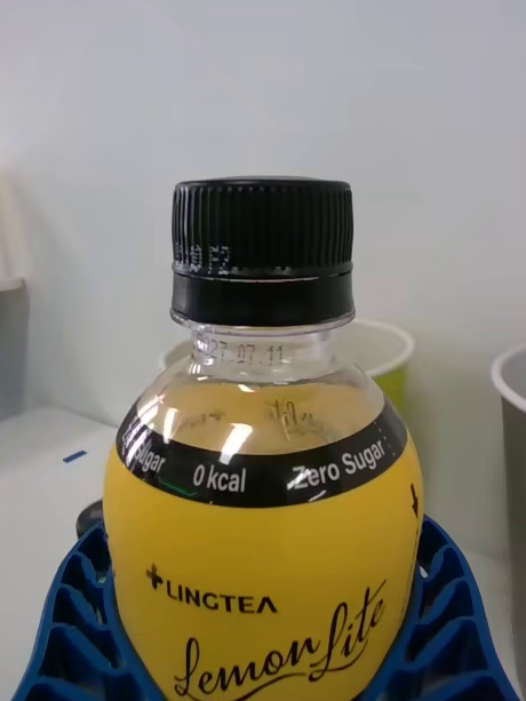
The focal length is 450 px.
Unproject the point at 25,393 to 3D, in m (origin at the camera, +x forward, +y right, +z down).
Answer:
(0.921, -0.490, 0.090)

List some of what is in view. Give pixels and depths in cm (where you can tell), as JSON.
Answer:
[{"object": "light green bin", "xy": [384, 356]}, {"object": "gray bin", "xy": [519, 464], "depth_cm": 25.3}]

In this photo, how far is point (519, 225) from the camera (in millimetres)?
348

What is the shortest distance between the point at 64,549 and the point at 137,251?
398mm

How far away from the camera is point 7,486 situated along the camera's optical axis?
2.000ft

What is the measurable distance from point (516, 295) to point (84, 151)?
0.597 metres

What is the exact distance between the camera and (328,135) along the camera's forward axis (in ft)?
1.393

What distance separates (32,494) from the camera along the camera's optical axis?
1.910 feet

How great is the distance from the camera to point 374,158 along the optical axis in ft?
1.326

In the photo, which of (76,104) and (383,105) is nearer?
(383,105)

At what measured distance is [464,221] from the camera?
37.1 cm

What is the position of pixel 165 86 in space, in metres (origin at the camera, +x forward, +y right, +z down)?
(0.532, -0.117, -0.316)

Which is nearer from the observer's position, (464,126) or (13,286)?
(464,126)

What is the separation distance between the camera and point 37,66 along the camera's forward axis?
64.0 cm

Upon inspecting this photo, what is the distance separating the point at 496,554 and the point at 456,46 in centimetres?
44.3

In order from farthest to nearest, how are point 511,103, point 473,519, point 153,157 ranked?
point 153,157, point 473,519, point 511,103

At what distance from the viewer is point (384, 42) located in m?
0.377

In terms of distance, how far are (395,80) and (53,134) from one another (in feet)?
1.727
